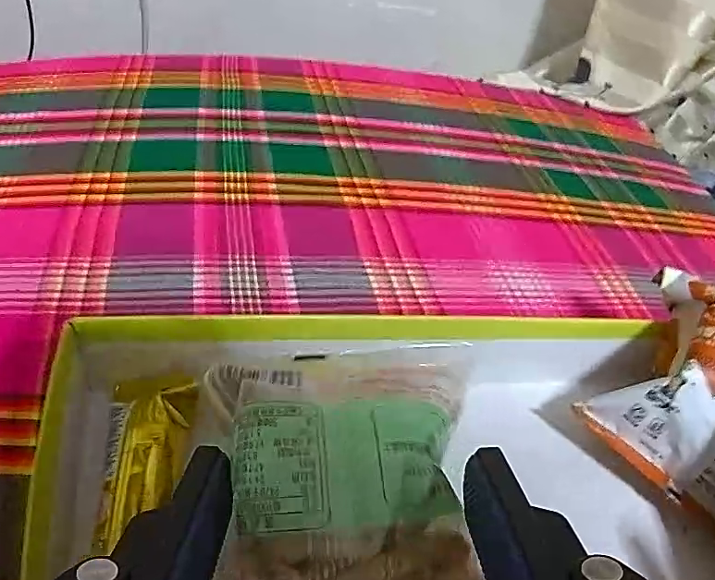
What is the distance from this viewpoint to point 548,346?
203mm

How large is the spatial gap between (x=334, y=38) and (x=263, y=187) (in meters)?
0.396

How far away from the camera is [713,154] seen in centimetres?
73.8

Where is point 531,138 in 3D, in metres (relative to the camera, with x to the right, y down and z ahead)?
(0.132, -0.116, 0.408)

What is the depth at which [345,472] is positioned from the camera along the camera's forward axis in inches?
4.05

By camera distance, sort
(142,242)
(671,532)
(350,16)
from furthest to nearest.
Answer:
(350,16) > (142,242) > (671,532)

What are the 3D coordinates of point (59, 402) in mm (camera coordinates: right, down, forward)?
(-83, 30, 140)

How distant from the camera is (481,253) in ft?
0.924

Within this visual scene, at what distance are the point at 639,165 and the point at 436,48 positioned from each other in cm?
31.0

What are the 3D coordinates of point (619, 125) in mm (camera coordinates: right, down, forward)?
(254, -162, 495)

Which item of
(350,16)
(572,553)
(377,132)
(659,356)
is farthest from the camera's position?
(350,16)

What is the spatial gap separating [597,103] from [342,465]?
51.2cm

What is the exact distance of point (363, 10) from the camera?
0.585 metres

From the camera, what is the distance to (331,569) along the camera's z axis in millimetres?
98

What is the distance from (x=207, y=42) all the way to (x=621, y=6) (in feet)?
1.458

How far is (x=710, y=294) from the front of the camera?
188mm

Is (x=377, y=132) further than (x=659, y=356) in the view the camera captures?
Yes

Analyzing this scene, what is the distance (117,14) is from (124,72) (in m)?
0.235

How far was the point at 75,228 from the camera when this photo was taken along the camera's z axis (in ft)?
0.773

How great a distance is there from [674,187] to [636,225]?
11.3 cm

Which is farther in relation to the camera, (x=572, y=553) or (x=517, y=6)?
(x=517, y=6)

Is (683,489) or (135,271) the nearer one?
(683,489)

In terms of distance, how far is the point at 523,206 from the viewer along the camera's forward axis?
328mm
